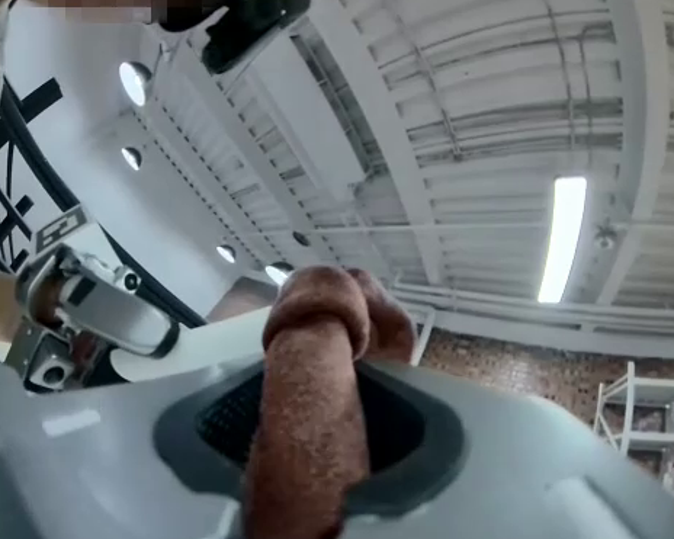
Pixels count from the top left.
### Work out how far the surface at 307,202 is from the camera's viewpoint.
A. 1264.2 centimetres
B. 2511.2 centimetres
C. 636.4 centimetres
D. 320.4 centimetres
D.

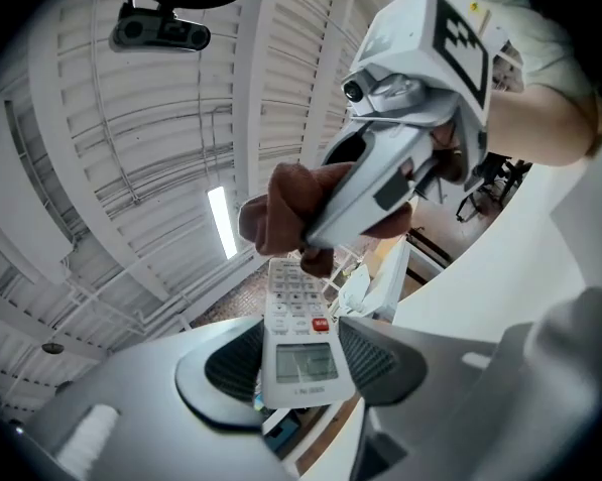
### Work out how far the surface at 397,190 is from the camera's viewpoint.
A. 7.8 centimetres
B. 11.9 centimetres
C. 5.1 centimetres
A.

